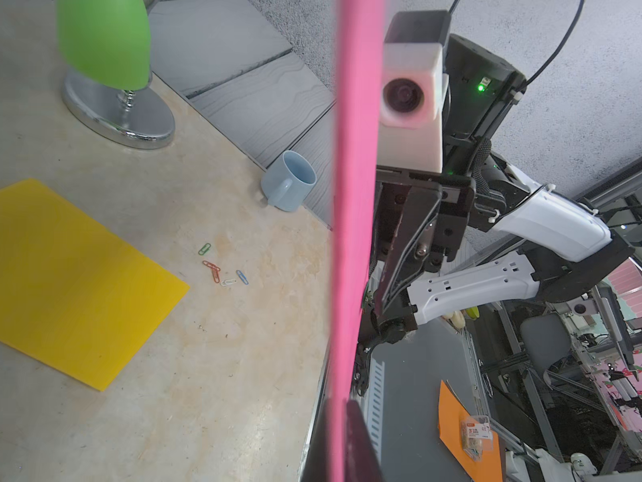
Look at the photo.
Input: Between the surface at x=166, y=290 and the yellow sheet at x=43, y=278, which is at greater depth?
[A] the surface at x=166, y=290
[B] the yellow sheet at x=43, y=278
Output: [A]
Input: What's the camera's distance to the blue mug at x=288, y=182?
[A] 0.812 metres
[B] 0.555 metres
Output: [B]
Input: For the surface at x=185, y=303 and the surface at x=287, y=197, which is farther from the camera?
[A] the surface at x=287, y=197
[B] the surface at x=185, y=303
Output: [A]
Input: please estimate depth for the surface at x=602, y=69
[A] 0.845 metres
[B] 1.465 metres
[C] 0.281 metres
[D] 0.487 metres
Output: [D]
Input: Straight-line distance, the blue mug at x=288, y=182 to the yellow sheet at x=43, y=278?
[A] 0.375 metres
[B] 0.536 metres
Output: [A]
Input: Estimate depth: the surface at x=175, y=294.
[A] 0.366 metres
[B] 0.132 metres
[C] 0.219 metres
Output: [A]
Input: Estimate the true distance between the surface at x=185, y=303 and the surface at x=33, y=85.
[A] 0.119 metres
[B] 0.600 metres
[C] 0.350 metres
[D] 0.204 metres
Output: [C]
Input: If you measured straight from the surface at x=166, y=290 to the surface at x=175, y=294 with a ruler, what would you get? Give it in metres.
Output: 0.012 metres
